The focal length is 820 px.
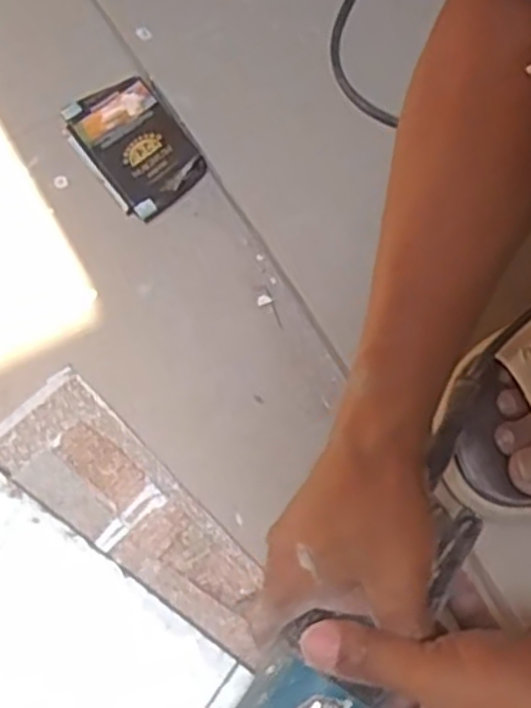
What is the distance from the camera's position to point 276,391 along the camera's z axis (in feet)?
1.798

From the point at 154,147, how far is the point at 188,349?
15.2cm

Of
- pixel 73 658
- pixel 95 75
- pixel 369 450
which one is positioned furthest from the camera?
pixel 95 75

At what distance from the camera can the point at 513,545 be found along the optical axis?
0.499 metres

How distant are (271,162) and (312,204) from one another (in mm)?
43

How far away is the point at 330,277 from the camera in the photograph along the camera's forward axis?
2.101ft

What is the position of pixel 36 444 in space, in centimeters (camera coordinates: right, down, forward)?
(-14.4, 5.6, 51.6)

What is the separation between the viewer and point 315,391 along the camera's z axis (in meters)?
0.548

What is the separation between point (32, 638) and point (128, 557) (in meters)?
0.068

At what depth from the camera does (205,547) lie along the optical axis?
1.634 feet

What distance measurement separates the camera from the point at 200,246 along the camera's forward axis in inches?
22.69

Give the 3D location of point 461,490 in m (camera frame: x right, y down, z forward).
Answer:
(0.113, 0.078, 0.481)

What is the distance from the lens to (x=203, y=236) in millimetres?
580

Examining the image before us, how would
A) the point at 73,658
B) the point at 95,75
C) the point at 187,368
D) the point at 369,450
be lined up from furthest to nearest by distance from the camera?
1. the point at 95,75
2. the point at 187,368
3. the point at 73,658
4. the point at 369,450

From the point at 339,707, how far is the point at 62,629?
0.167 meters

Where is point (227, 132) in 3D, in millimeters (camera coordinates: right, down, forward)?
(-28, -164, 604)

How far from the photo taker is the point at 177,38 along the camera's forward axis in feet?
2.019

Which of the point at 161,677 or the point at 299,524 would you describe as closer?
the point at 299,524

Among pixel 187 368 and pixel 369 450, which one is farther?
pixel 187 368

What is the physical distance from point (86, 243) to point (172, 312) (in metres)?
0.079

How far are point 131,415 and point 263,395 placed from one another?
0.087 meters

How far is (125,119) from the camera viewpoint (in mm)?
601

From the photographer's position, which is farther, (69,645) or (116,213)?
(116,213)
